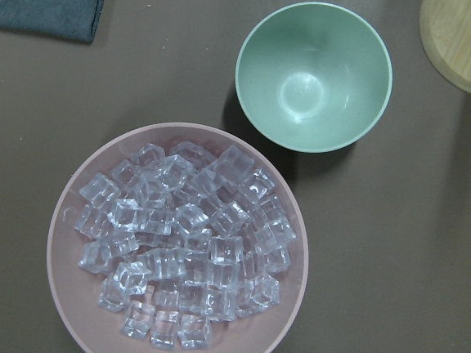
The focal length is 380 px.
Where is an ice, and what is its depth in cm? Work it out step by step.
Position in the image: (195, 332)
Endpoints: (178, 331), (211, 331)
Apparent size = 211 - 178 = 33 px
Physical size ~ 2.8 cm
Distance = focal length * physical size / apparent size = 380 * 2.8 / 33 = 32.2 cm
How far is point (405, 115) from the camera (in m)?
0.376
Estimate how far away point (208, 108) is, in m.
0.392
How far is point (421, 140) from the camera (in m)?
0.372
